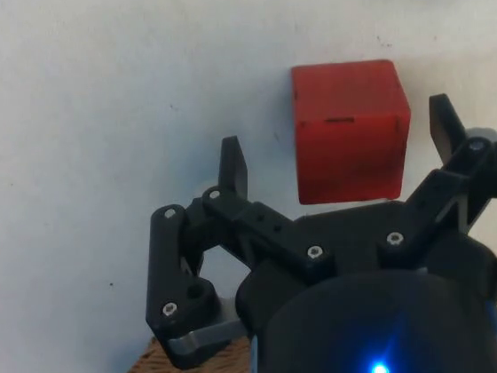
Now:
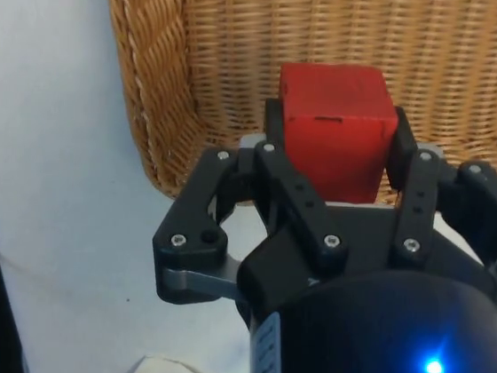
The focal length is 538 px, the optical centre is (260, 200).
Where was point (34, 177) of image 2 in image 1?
out of view
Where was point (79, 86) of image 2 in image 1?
out of view
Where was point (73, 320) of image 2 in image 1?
out of view
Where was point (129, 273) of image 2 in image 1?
out of view
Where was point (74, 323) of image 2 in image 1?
out of view
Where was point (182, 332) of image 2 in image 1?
out of view
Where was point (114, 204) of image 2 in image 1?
out of view
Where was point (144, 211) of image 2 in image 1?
out of view
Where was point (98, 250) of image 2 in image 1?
out of view
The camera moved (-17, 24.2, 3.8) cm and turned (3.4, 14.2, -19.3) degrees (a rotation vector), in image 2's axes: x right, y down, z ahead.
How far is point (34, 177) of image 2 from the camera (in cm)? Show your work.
Match in image 1: out of view, so can't triangulate
Depth by eye: about 45.4 cm
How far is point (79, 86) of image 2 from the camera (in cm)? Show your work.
Match in image 1: out of view, so can't triangulate
Depth by eye: about 40.3 cm
